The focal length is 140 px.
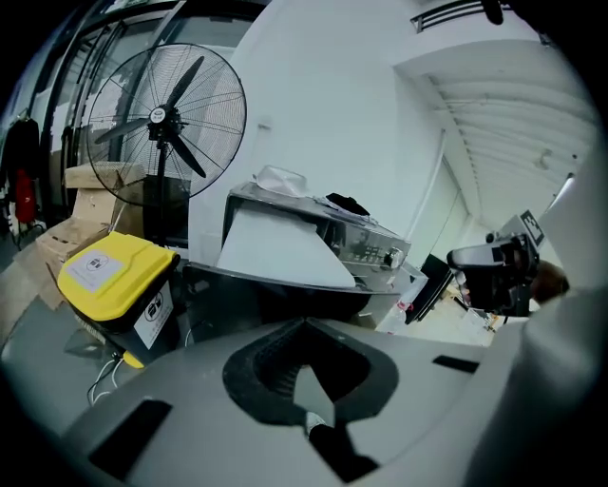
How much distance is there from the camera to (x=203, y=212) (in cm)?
84.6

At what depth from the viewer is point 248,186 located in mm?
384

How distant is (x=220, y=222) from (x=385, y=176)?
1477 mm

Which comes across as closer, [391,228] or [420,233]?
[391,228]

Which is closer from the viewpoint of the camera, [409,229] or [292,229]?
[292,229]

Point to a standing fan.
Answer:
[167,118]

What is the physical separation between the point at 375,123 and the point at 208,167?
1.307 meters

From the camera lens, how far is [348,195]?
115.8cm

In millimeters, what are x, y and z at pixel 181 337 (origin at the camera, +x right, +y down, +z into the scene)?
(-722, 551, 610)

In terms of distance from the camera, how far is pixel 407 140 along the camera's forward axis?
1078 millimetres

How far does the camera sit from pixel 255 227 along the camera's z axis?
214 millimetres

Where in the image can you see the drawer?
[284,250]

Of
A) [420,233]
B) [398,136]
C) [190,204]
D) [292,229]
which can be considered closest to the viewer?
[292,229]

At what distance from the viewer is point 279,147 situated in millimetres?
837

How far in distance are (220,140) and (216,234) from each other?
61.0 cm

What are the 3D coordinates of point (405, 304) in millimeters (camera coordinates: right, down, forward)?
(1047, 619, 1229)

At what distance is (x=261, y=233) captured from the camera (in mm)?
204

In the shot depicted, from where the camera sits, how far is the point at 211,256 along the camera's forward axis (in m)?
0.949

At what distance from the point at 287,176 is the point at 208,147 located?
1.567ft
